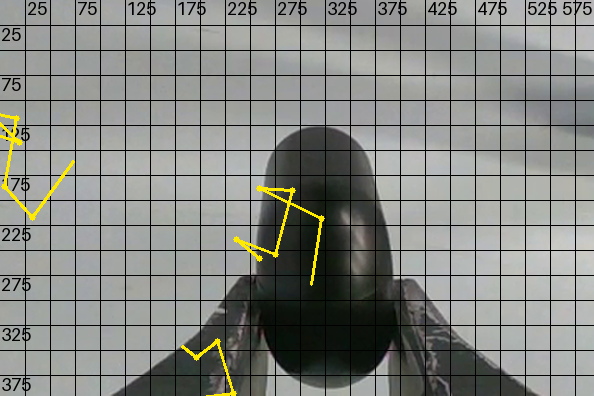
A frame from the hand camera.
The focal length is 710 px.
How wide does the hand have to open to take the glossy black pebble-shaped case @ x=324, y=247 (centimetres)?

2.4

